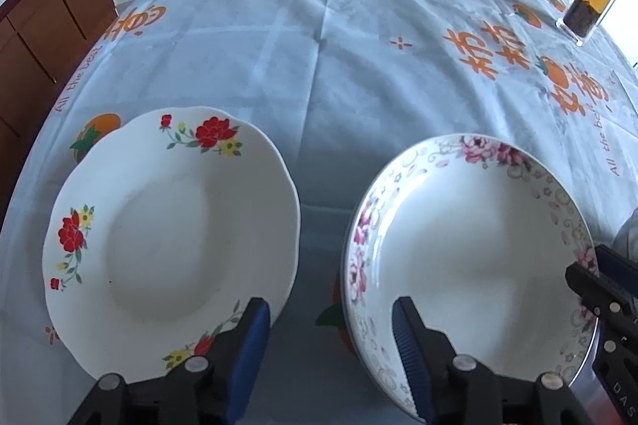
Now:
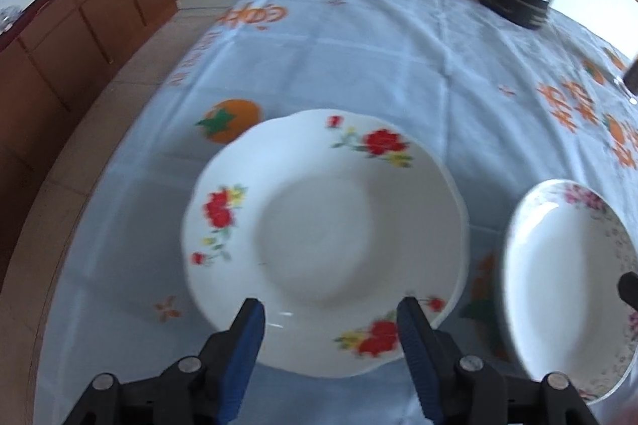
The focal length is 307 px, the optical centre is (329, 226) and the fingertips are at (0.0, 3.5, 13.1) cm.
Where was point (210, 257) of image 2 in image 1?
[65, 281]
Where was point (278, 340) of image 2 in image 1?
[117, 359]
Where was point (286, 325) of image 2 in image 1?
[128, 344]
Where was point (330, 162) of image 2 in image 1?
[167, 164]
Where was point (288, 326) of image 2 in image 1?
[130, 344]
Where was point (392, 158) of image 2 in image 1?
[223, 148]
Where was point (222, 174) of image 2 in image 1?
[72, 197]
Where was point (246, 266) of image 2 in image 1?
[95, 285]
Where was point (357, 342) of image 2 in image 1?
[180, 361]
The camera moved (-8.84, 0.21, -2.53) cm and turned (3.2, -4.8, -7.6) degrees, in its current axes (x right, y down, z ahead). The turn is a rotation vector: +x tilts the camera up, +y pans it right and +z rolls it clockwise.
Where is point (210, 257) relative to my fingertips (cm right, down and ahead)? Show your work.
Match in image 1: (65, 281)
Lens distortion: too large to triangulate
Estimated depth ~ 17.9 cm
Right of the camera ~ -7.3 cm
Down from the camera ~ 1.9 cm
From the fingertips = (right, down, depth) - fingertips = (-7.3, 1.9, 17.9) - (0.0, 3.5, 13.1) = (-7.3, -1.6, 4.8) cm
Between the fingers? no
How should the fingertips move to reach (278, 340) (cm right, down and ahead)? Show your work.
Match in image 1: (117, 359)
Lens distortion: too large to triangulate
Estimated depth ~ 16.3 cm
Right of the camera ~ -2.9 cm
Down from the camera ~ 6.4 cm
From the fingertips = (right, down, depth) - fingertips = (-2.9, 6.4, 16.3) - (0.0, 3.5, 13.1) = (-2.9, 2.9, 3.2) cm
Between the fingers? no
